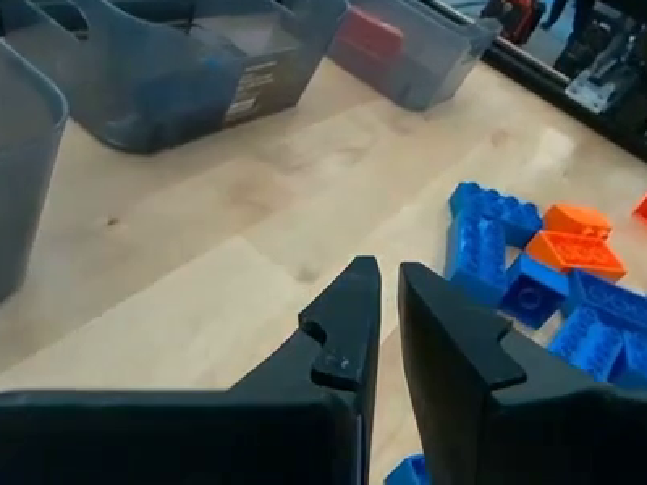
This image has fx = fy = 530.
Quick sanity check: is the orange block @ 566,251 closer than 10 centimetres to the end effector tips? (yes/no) No.
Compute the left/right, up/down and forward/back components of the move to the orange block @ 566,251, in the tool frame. 14.3 centimetres to the right, 9.9 centimetres down, 22.5 centimetres forward.
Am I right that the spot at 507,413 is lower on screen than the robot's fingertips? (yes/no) Yes.
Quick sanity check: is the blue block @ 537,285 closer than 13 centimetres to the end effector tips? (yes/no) No.
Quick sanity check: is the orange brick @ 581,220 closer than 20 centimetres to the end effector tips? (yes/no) No.
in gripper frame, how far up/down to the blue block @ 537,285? 9.6 centimetres down.
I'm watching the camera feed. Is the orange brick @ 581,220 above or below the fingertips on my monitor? Above.
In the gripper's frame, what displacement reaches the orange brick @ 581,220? 16.6 centimetres to the right, 9.0 centimetres down, 25.8 centimetres forward.
